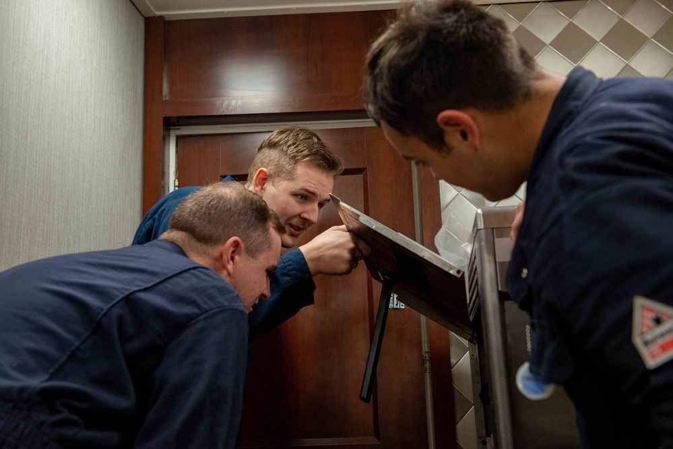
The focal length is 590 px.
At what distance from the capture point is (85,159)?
5.52 feet

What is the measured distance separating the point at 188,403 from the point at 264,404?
3.70 feet

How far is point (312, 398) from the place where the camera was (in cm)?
190

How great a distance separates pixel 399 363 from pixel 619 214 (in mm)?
1511

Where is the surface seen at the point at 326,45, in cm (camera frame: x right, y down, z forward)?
(-4, -63, 208)

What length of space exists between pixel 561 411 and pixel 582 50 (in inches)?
57.3

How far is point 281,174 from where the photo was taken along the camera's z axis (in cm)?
160

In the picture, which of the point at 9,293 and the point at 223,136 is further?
the point at 223,136

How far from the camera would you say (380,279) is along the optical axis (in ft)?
5.31

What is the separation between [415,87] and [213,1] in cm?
164

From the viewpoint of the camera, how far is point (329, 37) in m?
2.08

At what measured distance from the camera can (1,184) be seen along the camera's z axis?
1.31 m

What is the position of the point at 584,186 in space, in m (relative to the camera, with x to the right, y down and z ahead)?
(0.20, -0.03, 0.48)

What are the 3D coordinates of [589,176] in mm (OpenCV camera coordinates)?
(206, -39, 479)

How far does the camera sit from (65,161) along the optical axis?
158 cm

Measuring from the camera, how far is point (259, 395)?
1.91 metres

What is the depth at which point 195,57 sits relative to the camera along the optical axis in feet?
6.88

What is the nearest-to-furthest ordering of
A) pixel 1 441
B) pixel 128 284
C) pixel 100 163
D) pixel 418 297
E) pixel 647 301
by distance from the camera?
pixel 647 301
pixel 1 441
pixel 128 284
pixel 418 297
pixel 100 163

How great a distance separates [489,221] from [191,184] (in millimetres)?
1285

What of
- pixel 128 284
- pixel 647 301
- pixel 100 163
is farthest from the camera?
pixel 100 163

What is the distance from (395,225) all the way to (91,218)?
95 cm

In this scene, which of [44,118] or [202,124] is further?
[202,124]

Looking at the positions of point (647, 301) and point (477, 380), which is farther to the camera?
point (477, 380)
